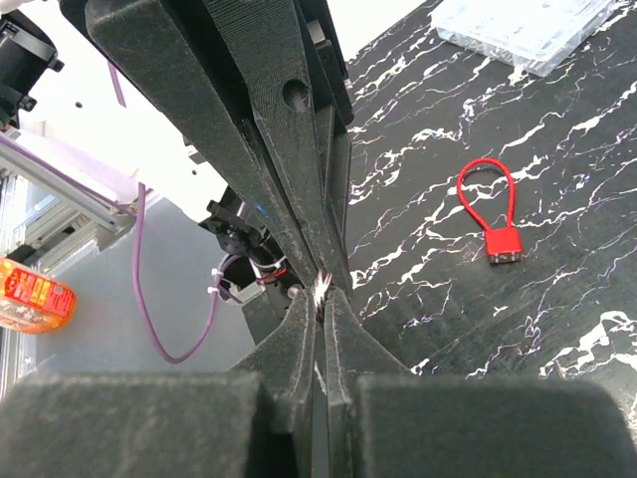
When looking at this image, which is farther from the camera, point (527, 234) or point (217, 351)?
point (217, 351)

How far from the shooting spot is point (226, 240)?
0.496 meters

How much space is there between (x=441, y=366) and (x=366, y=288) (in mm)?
126

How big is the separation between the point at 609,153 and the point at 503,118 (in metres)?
0.132

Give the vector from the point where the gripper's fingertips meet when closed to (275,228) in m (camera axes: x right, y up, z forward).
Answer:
(-0.010, 0.023, 0.002)

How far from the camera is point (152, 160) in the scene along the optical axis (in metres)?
0.432

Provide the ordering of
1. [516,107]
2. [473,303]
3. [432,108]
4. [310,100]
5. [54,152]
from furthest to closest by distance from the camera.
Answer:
[54,152] > [432,108] > [516,107] > [473,303] > [310,100]

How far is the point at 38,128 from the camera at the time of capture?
39.4cm

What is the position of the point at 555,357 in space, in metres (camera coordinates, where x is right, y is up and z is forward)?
(0.217, -0.108, 0.386)

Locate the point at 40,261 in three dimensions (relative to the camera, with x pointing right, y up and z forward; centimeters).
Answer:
(-55.9, -4.5, 87.1)

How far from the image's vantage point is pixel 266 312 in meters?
0.555

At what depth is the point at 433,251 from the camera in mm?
493

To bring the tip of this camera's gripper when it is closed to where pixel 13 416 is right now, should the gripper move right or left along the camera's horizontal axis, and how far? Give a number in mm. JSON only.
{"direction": "left", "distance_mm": 18}

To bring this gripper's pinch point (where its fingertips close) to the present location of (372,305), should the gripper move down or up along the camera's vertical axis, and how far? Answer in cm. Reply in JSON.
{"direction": "down", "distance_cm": 5.7}

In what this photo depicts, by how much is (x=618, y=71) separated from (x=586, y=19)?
76 mm

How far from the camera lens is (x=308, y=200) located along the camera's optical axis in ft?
0.480

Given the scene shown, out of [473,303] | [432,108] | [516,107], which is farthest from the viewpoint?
[432,108]

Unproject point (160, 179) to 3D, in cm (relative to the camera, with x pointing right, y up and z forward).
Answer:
(-16.0, 6.0, 44.1)

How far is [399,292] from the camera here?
0.488 metres

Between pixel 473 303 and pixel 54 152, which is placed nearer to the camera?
pixel 473 303

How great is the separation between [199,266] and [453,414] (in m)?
0.650

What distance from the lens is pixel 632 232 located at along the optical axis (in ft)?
1.338

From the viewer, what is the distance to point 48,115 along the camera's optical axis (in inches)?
15.22

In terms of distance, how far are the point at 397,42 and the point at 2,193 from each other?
965mm

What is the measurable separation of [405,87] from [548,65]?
0.194m

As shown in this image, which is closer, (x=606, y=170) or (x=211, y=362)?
(x=606, y=170)

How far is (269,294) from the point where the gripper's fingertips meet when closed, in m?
0.422
